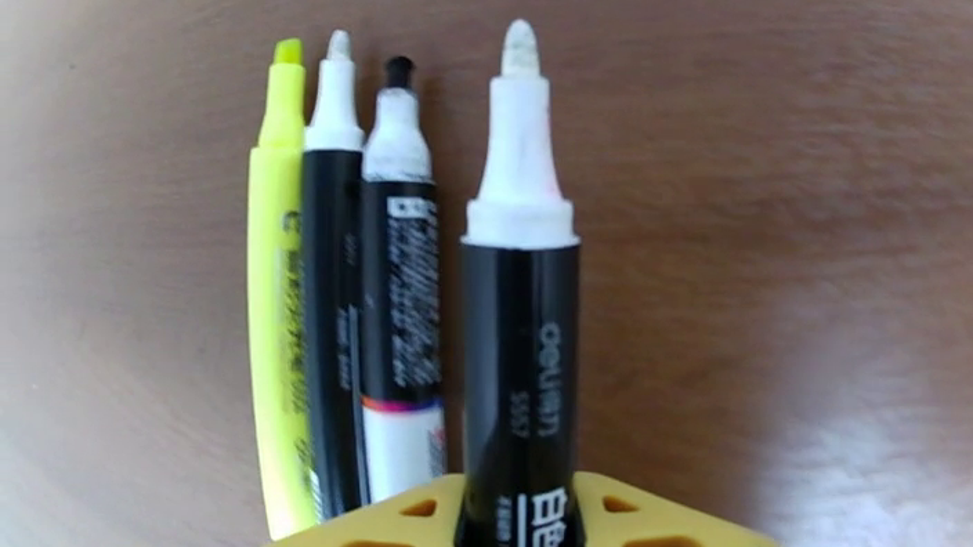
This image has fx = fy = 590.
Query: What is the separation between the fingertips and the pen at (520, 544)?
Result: ~2.7 cm
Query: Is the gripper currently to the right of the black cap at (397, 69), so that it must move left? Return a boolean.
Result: True
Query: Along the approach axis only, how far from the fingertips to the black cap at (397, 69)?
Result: ~5.5 cm
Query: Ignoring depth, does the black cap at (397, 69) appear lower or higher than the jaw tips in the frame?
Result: Higher
